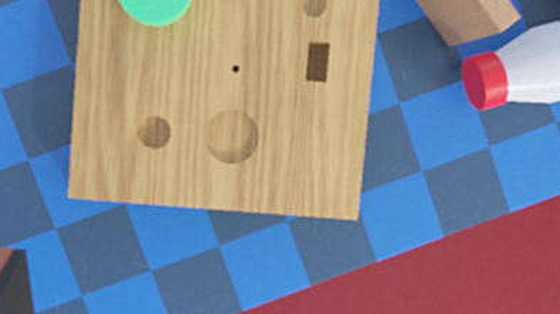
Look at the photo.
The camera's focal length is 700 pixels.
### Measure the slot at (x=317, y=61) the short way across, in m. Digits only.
0.012

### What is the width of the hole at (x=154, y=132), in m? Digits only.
0.018

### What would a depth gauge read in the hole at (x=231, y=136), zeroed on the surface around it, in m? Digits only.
0.004

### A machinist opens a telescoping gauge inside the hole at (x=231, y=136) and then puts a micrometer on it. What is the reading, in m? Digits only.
0.030

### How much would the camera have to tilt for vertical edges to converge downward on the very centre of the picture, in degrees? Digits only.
7

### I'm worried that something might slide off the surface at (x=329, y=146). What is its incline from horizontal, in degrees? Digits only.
0

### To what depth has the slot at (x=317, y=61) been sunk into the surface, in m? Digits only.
0.018

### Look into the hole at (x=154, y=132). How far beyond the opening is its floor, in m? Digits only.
0.007

